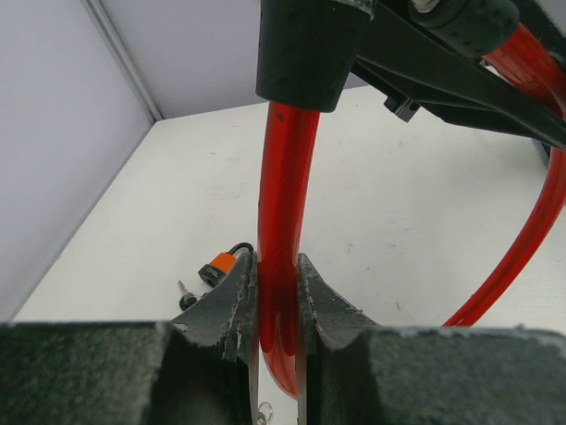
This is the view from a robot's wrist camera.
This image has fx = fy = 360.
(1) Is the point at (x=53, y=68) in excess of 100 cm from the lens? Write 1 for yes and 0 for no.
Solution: 0
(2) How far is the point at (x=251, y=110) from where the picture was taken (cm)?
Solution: It's 75.3 cm away.
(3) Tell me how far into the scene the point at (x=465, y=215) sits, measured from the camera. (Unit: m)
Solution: The depth is 0.427 m.
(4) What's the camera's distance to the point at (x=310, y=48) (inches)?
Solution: About 3.1 in from the camera.
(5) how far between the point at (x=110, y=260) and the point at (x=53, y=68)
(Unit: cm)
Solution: approx 36.7 cm
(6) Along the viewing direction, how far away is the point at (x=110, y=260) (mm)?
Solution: Looks like 536 mm.
